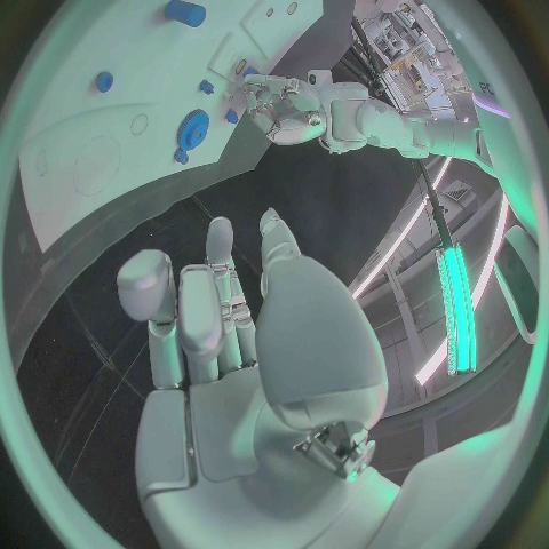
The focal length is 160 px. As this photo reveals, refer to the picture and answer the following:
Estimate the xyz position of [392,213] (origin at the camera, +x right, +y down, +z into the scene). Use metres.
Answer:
(1.110, -0.438, 1.091)

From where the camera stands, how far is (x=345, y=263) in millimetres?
1232

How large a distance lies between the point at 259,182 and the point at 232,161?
0.480m

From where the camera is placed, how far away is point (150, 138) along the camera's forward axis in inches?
5.52

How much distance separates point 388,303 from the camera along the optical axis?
2316 millimetres

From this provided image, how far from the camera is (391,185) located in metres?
1.001

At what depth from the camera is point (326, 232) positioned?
3.650 feet

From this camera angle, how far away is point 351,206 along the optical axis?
1051 millimetres

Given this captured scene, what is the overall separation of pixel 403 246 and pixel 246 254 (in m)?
3.488

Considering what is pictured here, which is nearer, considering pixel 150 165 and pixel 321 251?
pixel 150 165

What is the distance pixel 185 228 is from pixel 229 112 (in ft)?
1.899

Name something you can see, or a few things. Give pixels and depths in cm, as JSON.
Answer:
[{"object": "blue gear", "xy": [196, 122], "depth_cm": 18.3}]

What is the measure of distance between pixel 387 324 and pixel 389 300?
363 mm

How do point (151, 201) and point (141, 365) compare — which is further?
point (141, 365)

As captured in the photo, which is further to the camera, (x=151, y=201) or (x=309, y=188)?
(x=309, y=188)

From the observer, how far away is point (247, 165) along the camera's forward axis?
62.6 cm

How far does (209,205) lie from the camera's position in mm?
854

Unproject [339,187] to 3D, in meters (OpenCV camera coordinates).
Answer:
(0.505, -0.507, 0.991)
